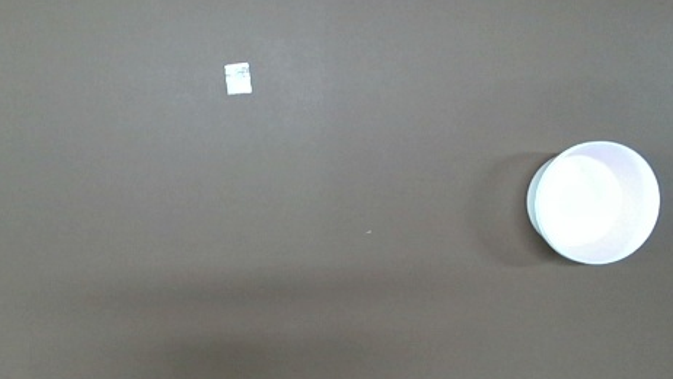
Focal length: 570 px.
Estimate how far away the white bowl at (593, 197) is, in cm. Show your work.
Physical size ≈ 11.9 cm
Edge pixels: (593, 142), (593, 263)
Apparent size = 263 - 142 = 121 px
Depth = focal length × physical size / apparent size = 570 × 11.9 / 121 = 56.1 cm
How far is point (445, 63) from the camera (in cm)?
57.6
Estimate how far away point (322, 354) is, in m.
0.595
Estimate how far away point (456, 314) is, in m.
0.594
